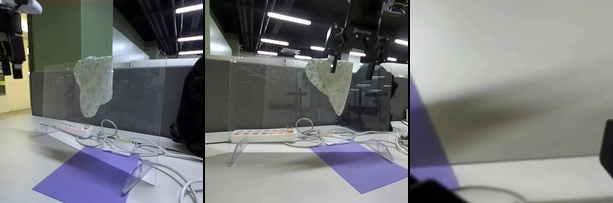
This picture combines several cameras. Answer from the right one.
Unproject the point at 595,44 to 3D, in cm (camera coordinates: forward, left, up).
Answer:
(53.2, -11.2, 7.9)

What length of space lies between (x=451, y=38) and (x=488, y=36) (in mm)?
49

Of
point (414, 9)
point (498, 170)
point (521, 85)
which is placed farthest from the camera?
point (498, 170)

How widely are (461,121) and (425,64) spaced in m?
0.11

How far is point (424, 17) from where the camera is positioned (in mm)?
440

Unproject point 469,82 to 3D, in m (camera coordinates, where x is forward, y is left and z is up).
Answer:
(0.501, 0.058, 0.026)

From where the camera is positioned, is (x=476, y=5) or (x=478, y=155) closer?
(x=476, y=5)

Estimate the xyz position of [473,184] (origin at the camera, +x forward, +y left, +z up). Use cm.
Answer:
(58.7, 6.2, -13.3)

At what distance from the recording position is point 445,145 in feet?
1.77

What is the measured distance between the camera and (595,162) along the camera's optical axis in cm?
63.8

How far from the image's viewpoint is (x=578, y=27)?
51.2 cm

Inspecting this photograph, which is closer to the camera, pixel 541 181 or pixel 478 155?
pixel 478 155

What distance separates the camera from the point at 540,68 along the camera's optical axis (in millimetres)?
524

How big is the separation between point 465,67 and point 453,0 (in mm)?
92

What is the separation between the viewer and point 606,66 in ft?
1.82

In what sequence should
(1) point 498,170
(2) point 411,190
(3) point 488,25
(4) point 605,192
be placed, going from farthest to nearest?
(4) point 605,192, (1) point 498,170, (3) point 488,25, (2) point 411,190

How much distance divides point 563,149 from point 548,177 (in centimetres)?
5.6

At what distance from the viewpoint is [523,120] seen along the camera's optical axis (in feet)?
1.83

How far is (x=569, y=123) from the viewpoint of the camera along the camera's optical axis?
0.59 metres

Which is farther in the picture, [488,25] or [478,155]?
[478,155]

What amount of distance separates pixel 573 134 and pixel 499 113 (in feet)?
0.42

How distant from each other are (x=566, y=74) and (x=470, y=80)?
0.14 meters

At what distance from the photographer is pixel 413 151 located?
526 millimetres
